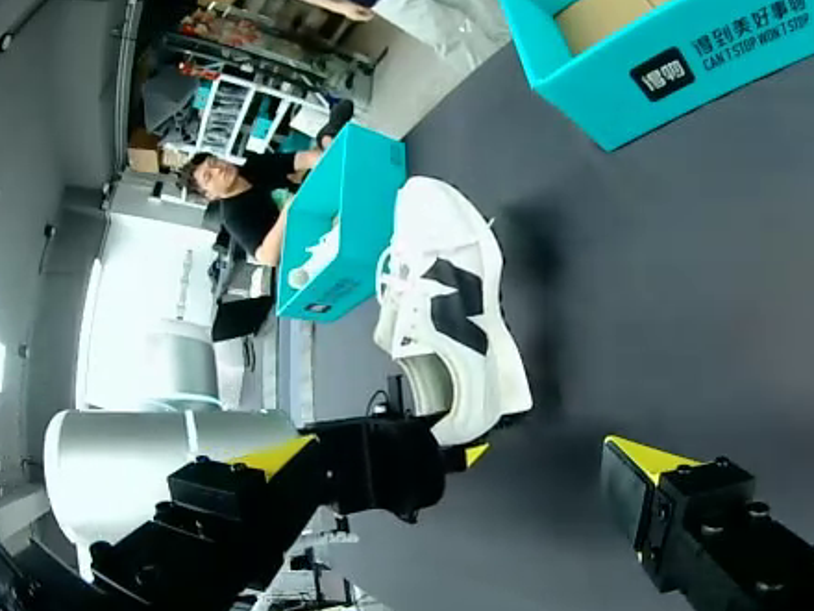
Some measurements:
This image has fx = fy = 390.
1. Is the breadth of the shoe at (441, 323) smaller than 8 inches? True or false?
True
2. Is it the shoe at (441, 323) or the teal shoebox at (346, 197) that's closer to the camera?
The shoe is nearer.
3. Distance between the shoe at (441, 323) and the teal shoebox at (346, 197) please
I'd say 389 millimetres.
